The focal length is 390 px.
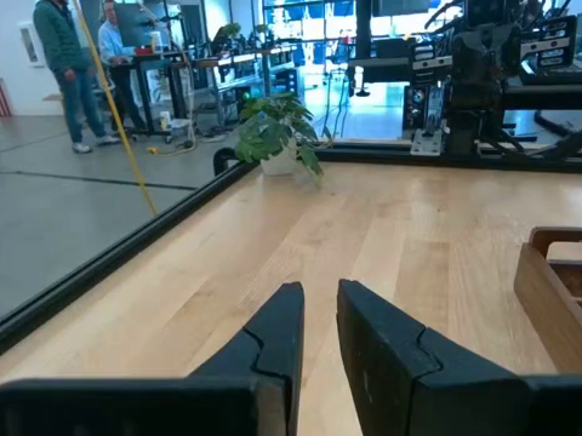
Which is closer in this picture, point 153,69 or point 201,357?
point 201,357

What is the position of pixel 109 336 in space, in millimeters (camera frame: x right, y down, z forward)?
(-158, 103, 335)

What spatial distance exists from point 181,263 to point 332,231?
18.7 cm

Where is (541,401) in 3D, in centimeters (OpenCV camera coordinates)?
(2.3, 1.7, 3.6)

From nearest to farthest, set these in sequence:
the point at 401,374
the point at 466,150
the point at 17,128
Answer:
1. the point at 401,374
2. the point at 466,150
3. the point at 17,128

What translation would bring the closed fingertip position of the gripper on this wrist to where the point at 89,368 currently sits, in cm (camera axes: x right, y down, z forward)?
(-16.6, 9.9, 19.2)

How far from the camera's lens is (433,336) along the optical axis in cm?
7.2

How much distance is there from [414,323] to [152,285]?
0.371 m

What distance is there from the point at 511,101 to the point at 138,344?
111.3 cm

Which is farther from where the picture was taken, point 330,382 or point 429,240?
point 429,240

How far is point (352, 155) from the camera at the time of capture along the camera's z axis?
73.9 cm

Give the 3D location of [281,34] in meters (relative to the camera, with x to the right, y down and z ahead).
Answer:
(-0.103, -2.019, 4.321)

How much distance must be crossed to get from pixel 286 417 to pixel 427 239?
43.0cm

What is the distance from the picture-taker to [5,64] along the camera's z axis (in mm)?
5261

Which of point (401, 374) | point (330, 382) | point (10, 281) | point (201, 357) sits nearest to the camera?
point (401, 374)

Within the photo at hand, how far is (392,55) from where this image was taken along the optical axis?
1.152 m

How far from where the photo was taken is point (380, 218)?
1.697 feet

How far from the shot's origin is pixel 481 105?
0.646 m

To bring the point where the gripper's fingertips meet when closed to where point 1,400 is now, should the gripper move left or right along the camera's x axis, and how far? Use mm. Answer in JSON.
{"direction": "left", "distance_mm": 33}

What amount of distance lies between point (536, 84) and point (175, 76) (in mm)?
4121

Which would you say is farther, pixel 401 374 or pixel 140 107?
pixel 140 107

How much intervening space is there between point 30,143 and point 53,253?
3.311 meters

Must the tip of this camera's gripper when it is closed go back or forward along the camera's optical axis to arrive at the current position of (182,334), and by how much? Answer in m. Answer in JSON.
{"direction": "forward", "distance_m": 0.222}

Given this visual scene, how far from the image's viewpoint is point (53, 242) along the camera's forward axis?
7.569ft

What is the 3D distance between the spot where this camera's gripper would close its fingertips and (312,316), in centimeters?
24.7

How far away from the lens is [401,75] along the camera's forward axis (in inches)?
45.21

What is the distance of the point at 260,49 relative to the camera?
14.120ft
